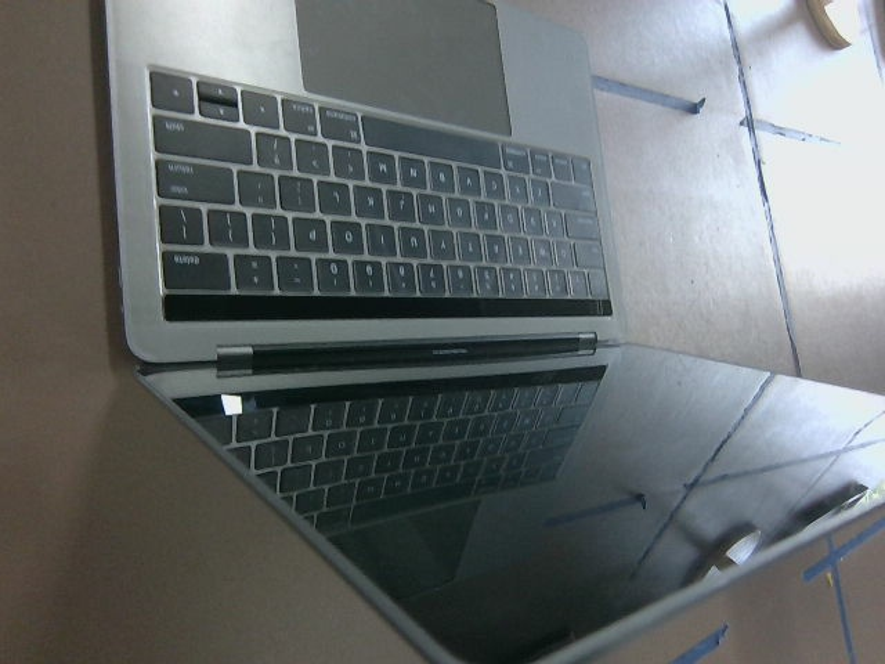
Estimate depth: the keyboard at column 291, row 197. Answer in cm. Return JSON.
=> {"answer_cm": 29.7}
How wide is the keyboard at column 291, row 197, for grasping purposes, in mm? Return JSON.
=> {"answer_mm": 105}
